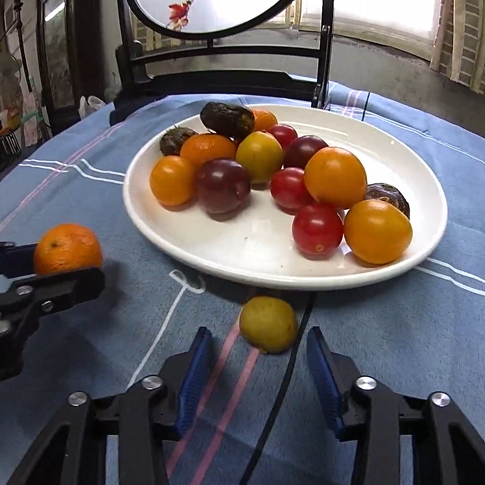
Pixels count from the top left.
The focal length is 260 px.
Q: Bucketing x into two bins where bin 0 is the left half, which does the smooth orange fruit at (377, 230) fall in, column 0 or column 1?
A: column 1
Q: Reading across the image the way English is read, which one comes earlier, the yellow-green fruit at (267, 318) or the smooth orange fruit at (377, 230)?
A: the yellow-green fruit
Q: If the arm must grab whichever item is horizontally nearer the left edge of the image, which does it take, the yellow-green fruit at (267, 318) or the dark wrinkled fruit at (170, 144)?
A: the dark wrinkled fruit
